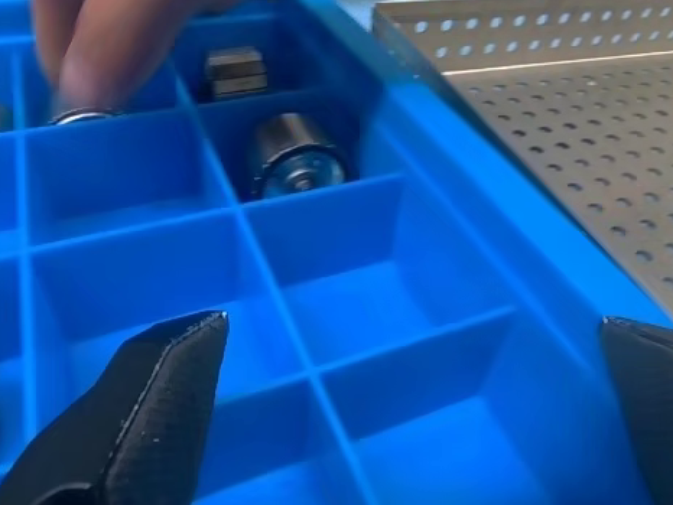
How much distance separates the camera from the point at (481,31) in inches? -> About 12.0 inches.
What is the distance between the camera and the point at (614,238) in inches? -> About 8.6 inches.
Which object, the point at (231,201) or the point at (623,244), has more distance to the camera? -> The point at (623,244).
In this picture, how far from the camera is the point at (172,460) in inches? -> About 3.0 inches.
